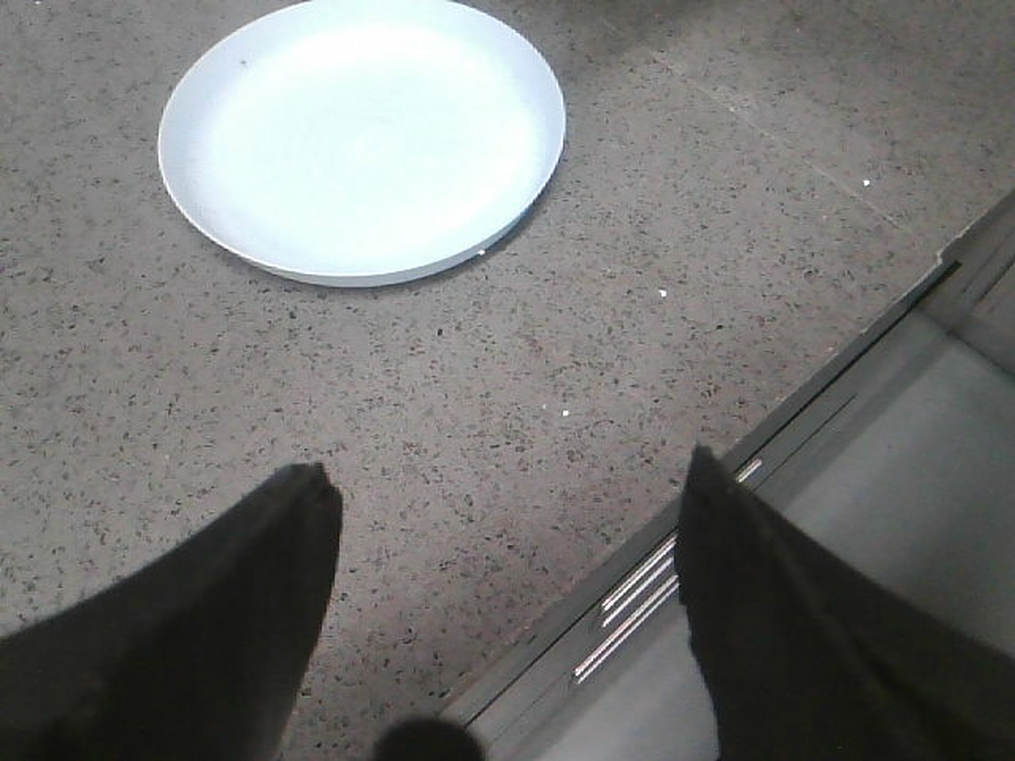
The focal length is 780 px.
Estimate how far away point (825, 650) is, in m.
0.077
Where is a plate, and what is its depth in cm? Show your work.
Pixel: (351, 141)
Opposite edges: (159, 143), (562, 143)
Size in the image = 562 - 159 = 403 px
Actual size ~ 18.2 cm
Depth = focal length * actual size / size in the image = 780 * 18.2 / 403 = 35.2 cm
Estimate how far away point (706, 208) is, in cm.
35.8
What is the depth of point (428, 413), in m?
0.301
